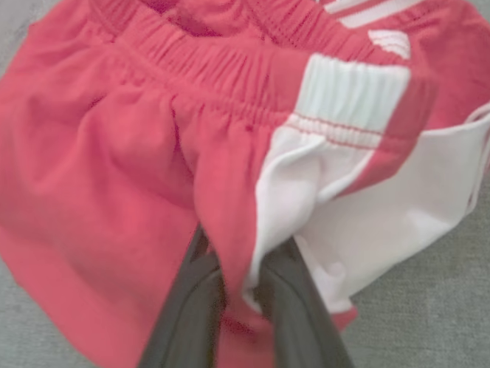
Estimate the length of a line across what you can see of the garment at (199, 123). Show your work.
Physical size: about 17.3 cm
Opposite edges: (48, 13), (393, 264)
Apparent size = sqrt((393 - 48)^2 + (264 - 13)^2) = 427 px
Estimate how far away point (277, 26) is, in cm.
13.0
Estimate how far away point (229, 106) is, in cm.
10.2
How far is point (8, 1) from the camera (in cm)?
94.4
